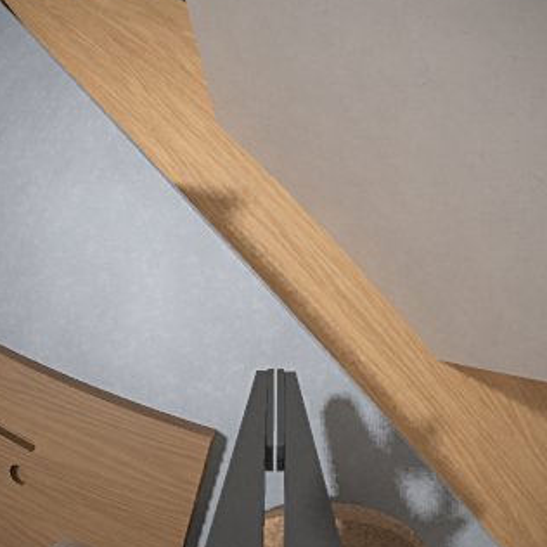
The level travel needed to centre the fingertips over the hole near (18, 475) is 0.175 m.
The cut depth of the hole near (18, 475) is 0.006 m.
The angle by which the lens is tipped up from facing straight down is 8 degrees.
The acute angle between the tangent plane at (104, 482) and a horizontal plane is 0 degrees.
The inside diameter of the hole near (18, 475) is 0.014 m.
